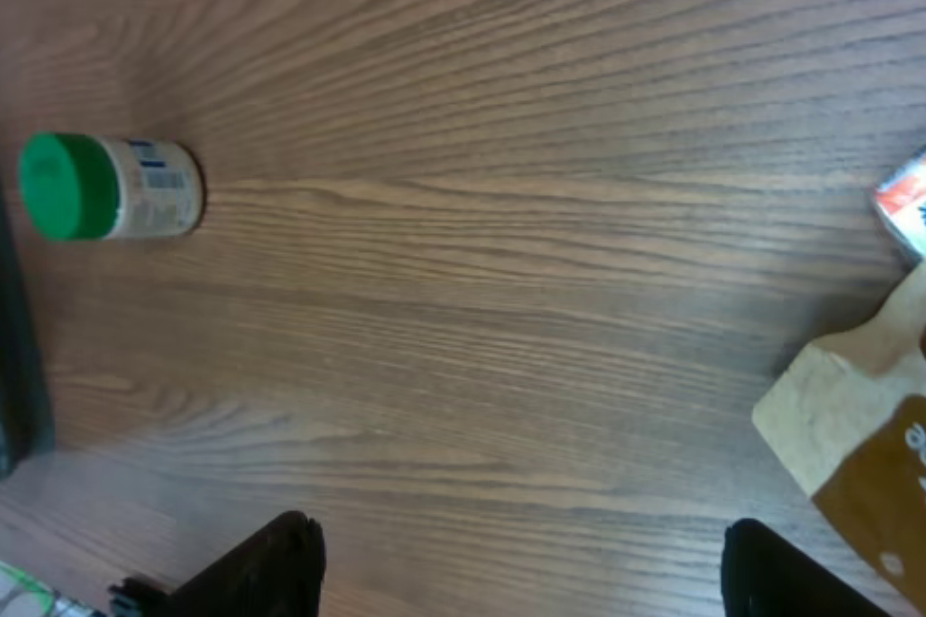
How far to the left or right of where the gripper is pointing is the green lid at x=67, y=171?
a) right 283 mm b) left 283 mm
b
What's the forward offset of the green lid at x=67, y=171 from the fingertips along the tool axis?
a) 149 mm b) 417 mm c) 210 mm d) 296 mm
d
